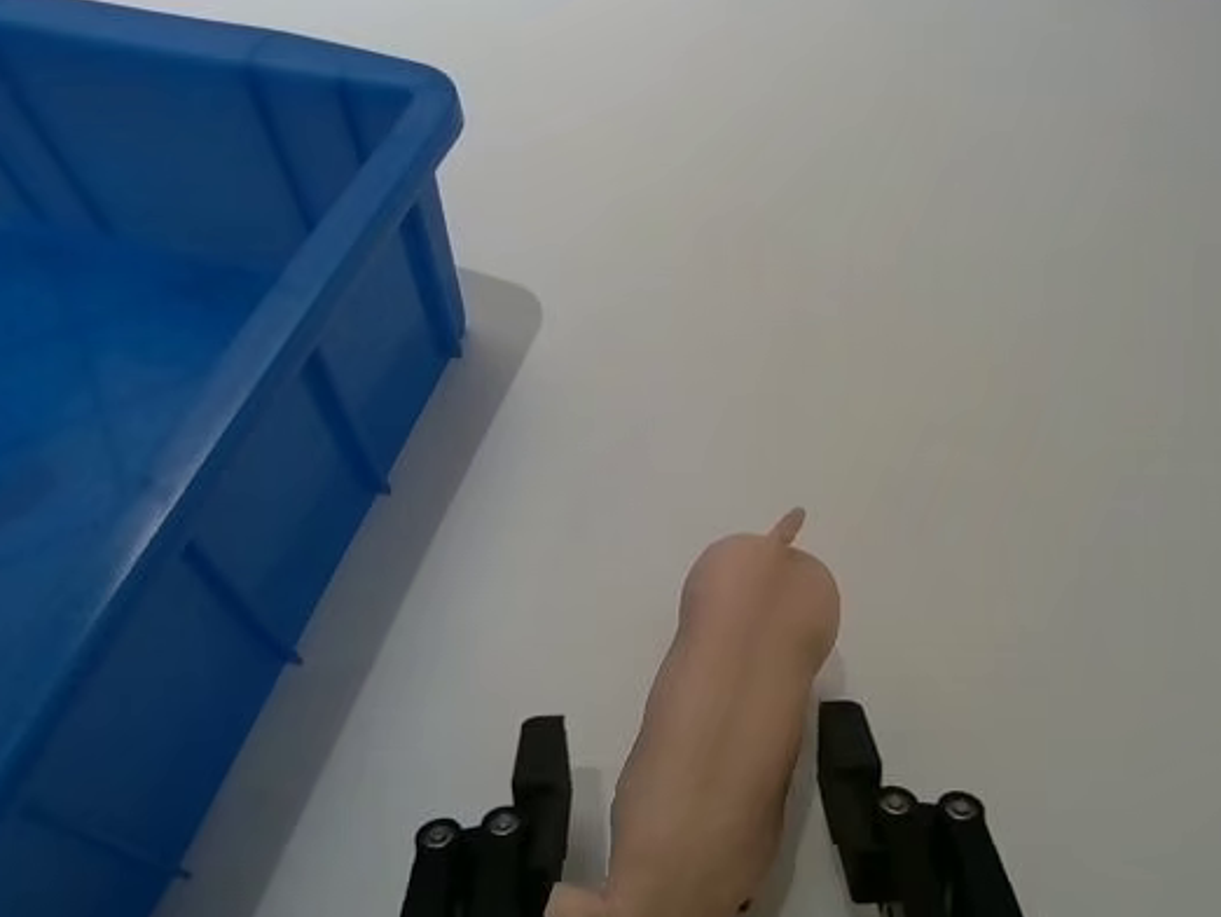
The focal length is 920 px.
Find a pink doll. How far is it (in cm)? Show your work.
Position in the image: (719, 705)
Edges: (645, 711), (792, 773)
Span in the image = √((792 - 645)² + (773 - 711)²) = 160 px
Real span ≈ 3.0 cm
Distance = focal length · real span / span in the image = 920 · 3.0 / 160 = 17.2 cm
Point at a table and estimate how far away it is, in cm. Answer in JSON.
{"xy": [1046, 298], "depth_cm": 26.6}
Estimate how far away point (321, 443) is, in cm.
19.3
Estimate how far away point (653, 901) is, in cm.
15.7
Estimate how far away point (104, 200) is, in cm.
26.2
